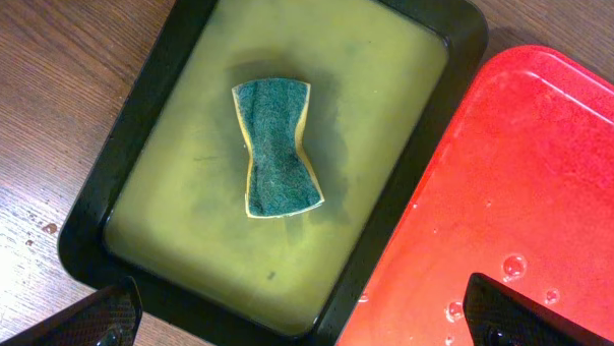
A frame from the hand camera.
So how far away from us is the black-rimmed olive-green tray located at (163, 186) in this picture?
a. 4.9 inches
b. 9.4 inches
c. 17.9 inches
b.

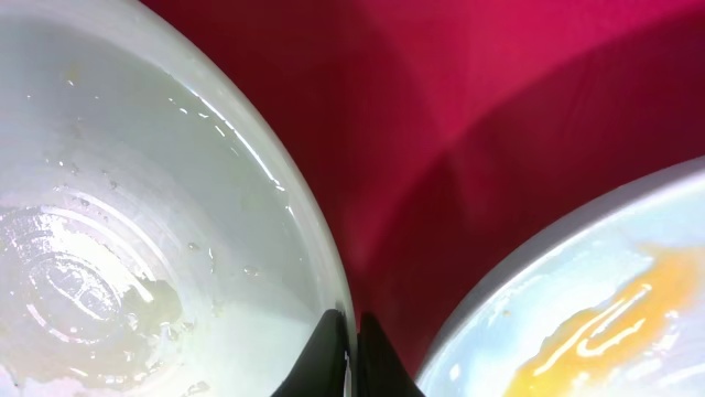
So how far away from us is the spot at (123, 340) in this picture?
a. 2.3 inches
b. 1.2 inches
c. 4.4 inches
c.

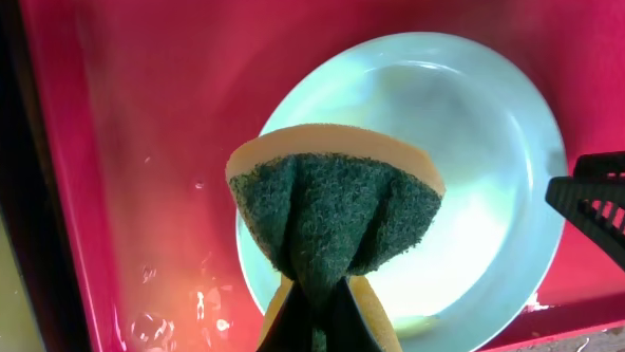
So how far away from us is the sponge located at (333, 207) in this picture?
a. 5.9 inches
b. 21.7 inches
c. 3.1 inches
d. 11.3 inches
c.

